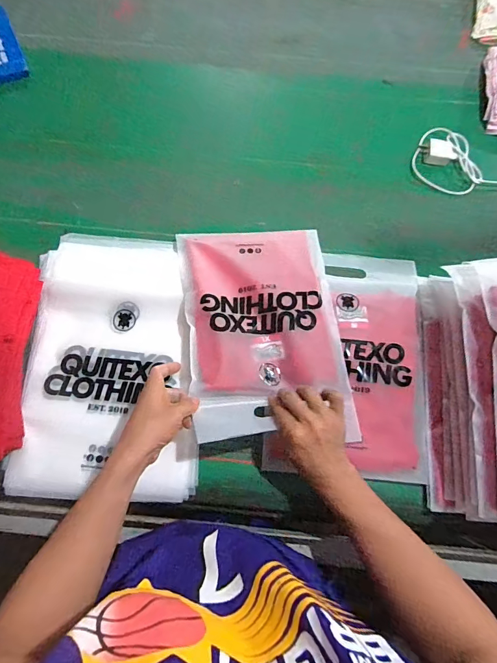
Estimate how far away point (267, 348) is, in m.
0.569
